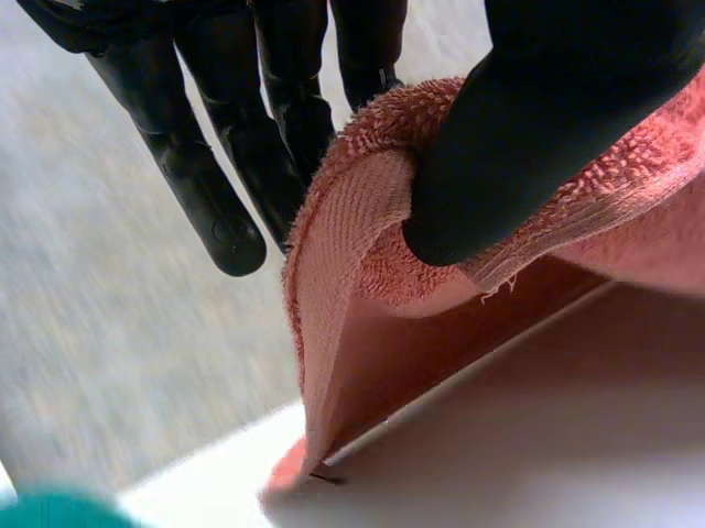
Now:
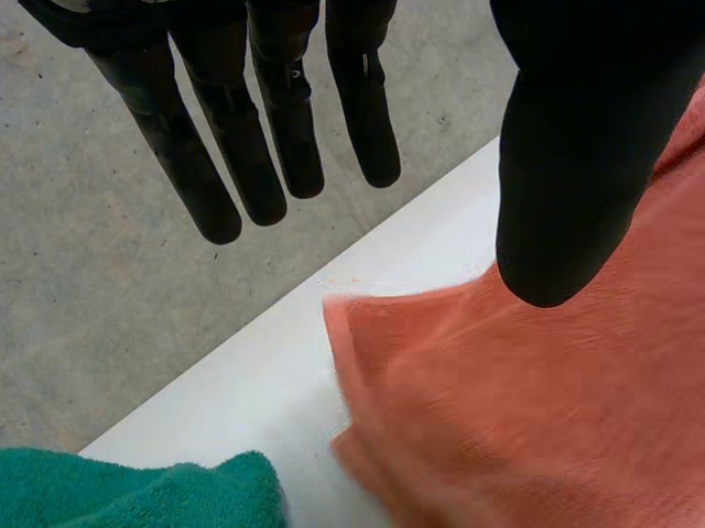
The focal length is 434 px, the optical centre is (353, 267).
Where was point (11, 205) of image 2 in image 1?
[131, 229]
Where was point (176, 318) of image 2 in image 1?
[255, 369]
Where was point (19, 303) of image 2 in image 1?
[113, 324]
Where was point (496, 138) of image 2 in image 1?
hidden
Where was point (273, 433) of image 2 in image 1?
out of view
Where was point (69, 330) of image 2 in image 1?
[151, 360]
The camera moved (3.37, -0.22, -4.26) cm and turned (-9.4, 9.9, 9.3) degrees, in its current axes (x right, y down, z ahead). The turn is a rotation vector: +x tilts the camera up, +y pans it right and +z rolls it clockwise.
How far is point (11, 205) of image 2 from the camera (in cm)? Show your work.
Same point in image 1: (131, 229)
Lens distortion: small
Corrected for the turn = (131, 229) rotated by (9.4, -9.9, -9.3) degrees = (9, 196)
Shift in y = 196 − 205 = -9 px, too small to triangulate
Estimated depth ≈ 47.5 cm
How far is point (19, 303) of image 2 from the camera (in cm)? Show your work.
Same point in image 1: (113, 324)
Lens distortion: small
Corrected for the turn = (113, 324) rotated by (9.4, -9.9, -9.3) degrees = (17, 303)
Shift in x = 17 − 19 = -2 px, too small to triangulate
Estimated depth ≈ 48.6 cm
